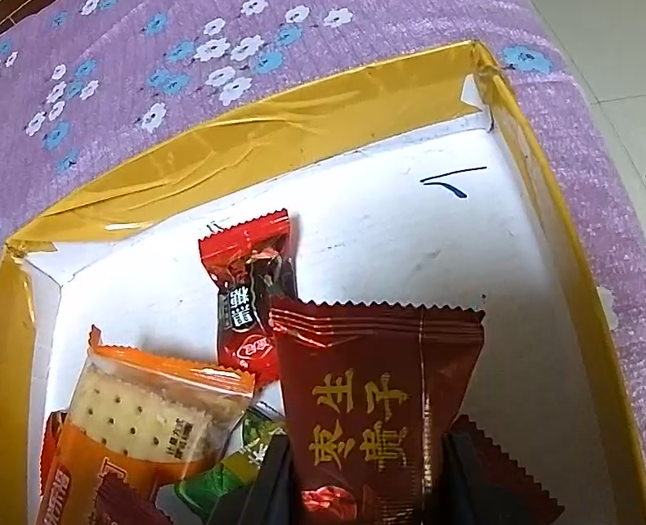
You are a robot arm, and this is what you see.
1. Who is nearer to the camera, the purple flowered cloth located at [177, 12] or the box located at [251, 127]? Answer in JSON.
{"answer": "box"}
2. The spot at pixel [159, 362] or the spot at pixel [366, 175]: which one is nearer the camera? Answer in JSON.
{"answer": "spot at pixel [159, 362]"}
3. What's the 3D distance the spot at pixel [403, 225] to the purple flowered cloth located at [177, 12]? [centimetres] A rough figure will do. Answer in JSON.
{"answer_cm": 28}
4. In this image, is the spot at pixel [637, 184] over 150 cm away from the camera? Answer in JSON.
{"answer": false}
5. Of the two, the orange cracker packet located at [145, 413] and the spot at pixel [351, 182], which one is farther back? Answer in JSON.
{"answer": "spot at pixel [351, 182]"}
